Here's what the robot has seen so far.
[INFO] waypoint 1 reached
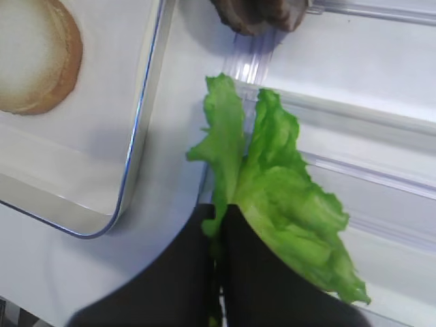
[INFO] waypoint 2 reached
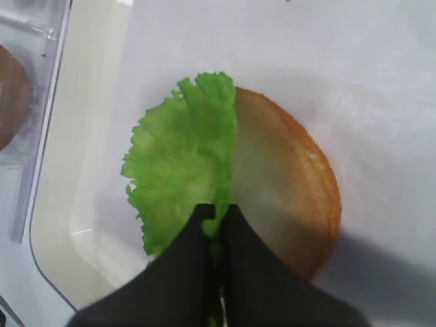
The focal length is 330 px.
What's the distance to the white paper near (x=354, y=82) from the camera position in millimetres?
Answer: 134 mm
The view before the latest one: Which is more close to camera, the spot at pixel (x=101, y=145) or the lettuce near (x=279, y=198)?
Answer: the lettuce near (x=279, y=198)
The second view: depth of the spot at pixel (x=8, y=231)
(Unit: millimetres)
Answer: 297 mm
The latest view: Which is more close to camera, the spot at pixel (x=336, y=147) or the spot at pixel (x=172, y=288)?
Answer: the spot at pixel (x=172, y=288)
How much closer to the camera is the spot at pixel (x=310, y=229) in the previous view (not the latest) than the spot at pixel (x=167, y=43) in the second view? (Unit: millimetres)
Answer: 70 mm
